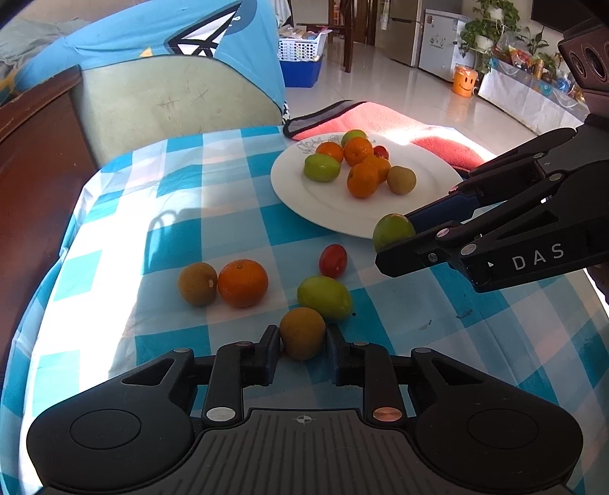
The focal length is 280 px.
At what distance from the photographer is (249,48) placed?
302 mm

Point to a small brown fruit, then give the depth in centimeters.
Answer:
(303, 333), 14.6 centimeters

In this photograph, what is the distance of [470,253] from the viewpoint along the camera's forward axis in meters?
0.09

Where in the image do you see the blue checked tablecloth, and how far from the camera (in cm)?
(236, 190), 28.4 cm

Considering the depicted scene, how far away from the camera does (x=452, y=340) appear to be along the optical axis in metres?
0.17

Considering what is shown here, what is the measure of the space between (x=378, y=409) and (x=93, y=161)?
1.591ft

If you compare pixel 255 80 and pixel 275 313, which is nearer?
pixel 275 313

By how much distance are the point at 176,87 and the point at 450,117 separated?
1.61 metres

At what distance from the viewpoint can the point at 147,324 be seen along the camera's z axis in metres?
0.18

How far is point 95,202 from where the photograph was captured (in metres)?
0.29

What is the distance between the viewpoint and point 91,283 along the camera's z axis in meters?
0.20

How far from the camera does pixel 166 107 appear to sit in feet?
1.09

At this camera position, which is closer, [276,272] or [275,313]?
[275,313]

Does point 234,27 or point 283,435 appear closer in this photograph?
point 283,435

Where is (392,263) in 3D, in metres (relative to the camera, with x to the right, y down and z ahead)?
(0.049, 0.000, 0.154)

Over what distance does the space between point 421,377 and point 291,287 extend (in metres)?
0.13

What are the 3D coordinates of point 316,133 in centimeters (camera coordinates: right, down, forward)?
(1.5, -17.5, 35.5)

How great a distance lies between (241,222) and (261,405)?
0.16 m

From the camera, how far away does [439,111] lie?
56.53 inches
